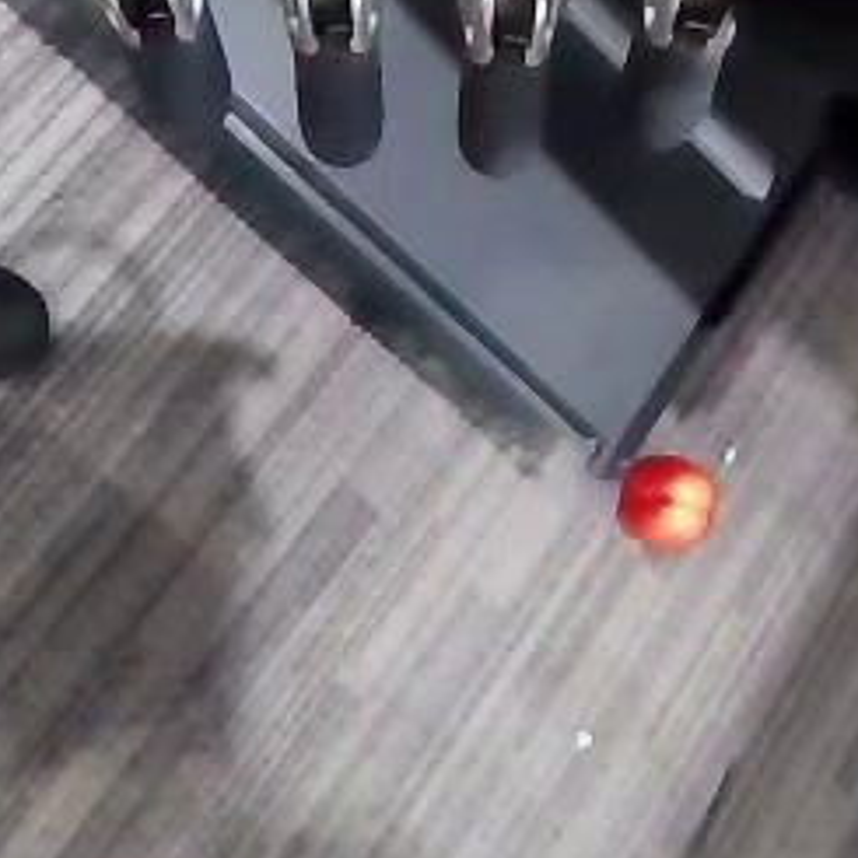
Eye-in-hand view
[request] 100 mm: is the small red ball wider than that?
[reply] nope
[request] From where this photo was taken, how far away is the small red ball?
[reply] 693 mm
